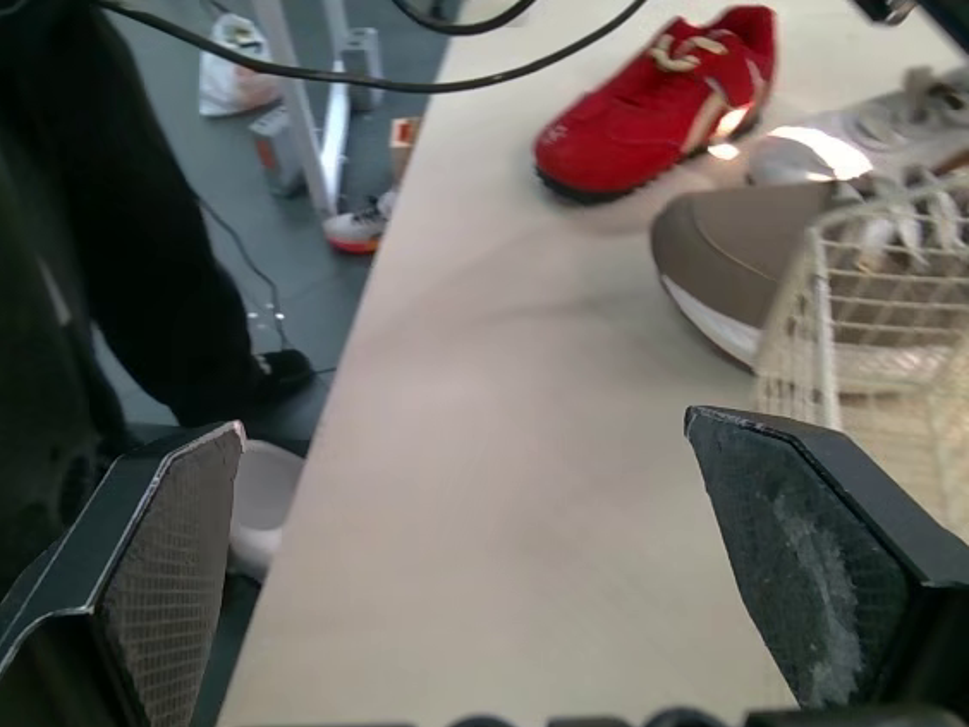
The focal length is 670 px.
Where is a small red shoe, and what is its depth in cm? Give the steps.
Position in the image: (696, 90)
Edges: (537, 167), (774, 41)
Size in pixels = √((774 − 537)² + (167 − 41)²) = 268 px
Real size ≈ 15.3 cm
Distance = focal length × real size ÷ size in pixels = 670 × 15.3 ÷ 268 = 38.2 cm
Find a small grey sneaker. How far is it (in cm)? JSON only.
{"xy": [918, 124], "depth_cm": 34.1}
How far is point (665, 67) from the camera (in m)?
0.388
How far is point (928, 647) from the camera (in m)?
0.060
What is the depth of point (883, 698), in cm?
6.4
